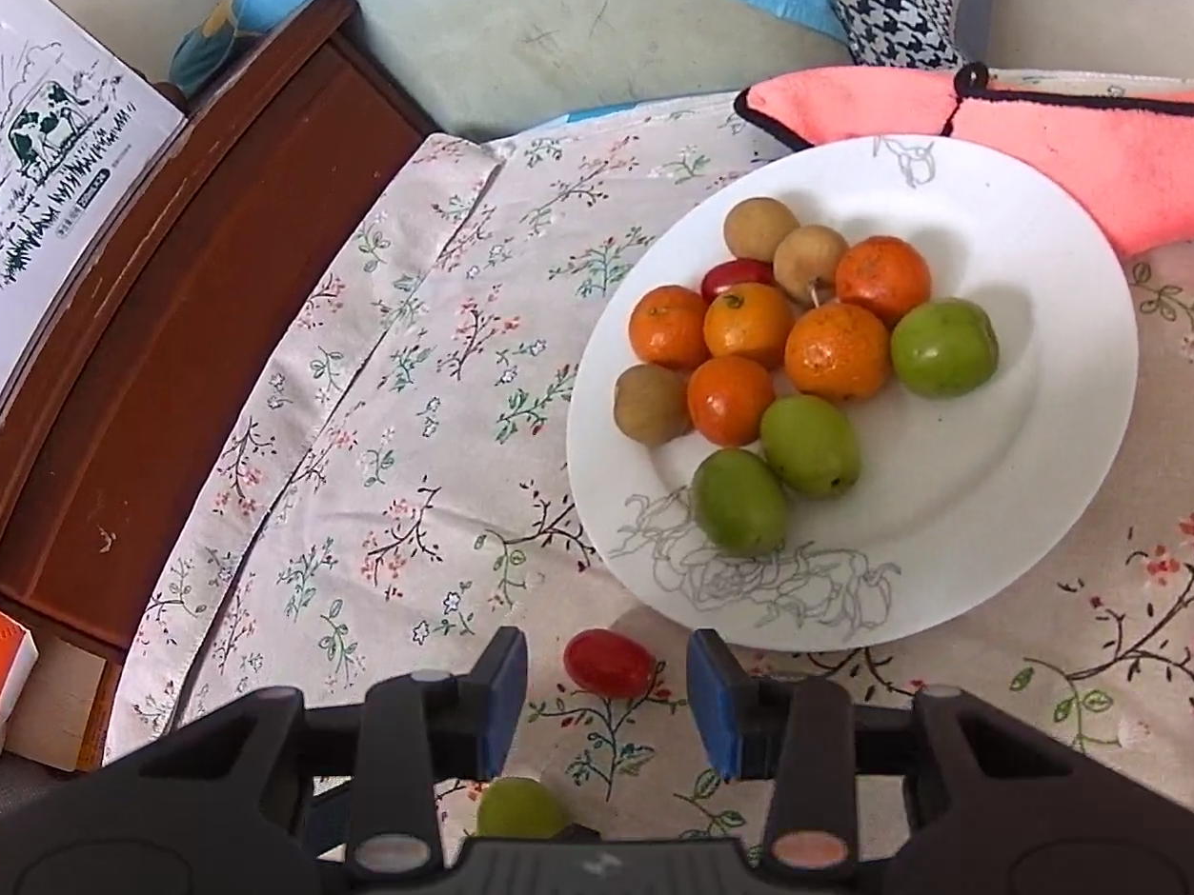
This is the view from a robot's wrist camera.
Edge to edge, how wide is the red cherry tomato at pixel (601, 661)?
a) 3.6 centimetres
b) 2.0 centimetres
b
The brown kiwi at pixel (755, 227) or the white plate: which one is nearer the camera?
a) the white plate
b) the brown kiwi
a
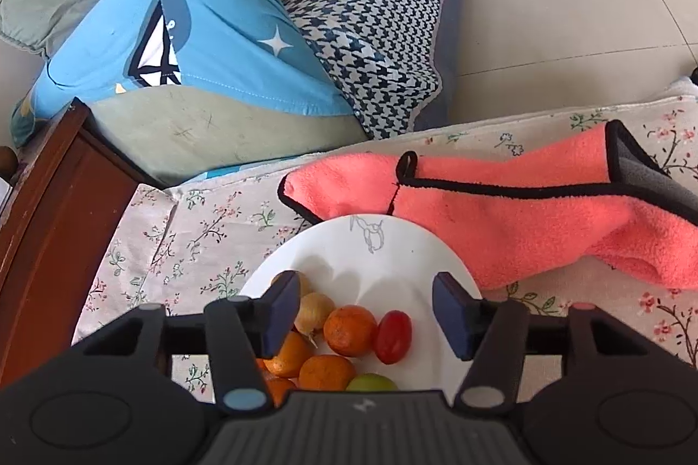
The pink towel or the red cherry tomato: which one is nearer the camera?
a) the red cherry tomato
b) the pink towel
b
